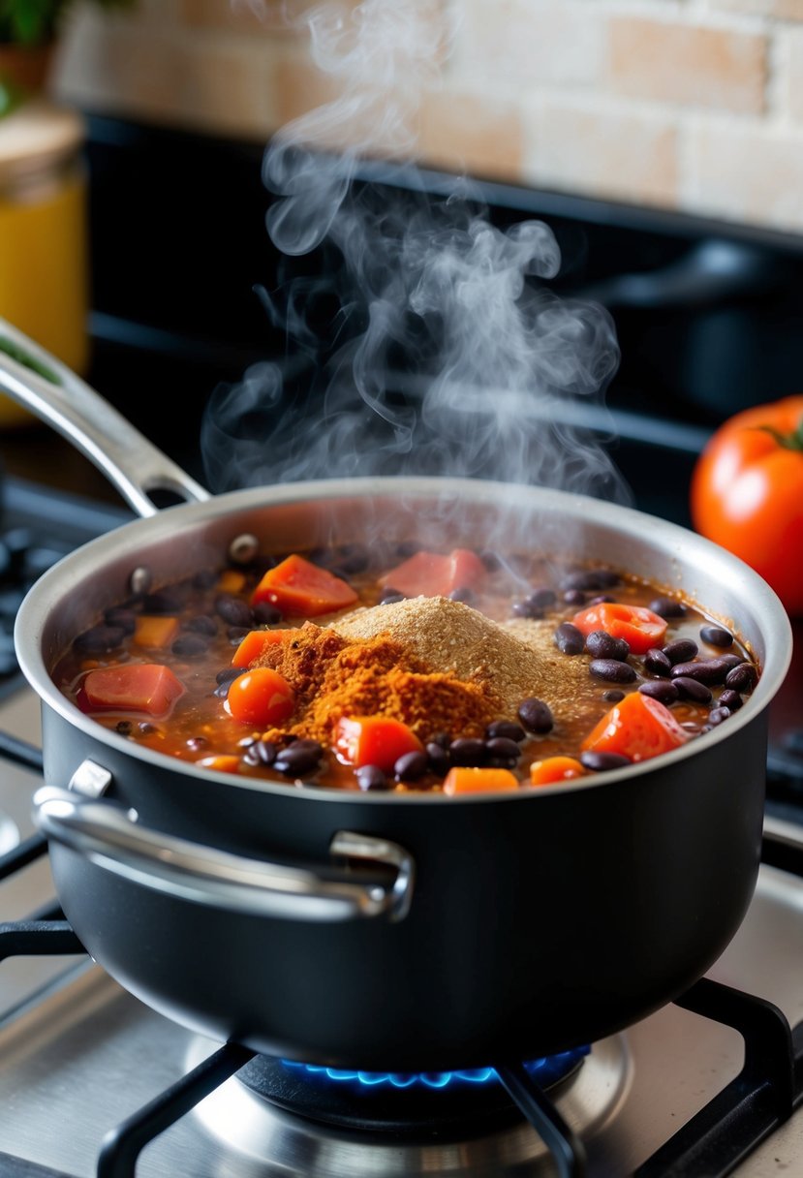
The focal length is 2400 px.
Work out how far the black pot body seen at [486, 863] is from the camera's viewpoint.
I'd estimate 654 mm.
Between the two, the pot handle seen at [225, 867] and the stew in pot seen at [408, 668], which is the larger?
It'd be the stew in pot.
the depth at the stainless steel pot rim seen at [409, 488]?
850 mm.
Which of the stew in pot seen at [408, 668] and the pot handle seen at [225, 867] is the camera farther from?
The farther one is the stew in pot.
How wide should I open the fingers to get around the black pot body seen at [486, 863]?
Approximately 199 mm.
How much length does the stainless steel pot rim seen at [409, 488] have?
Best guess, 257 mm.
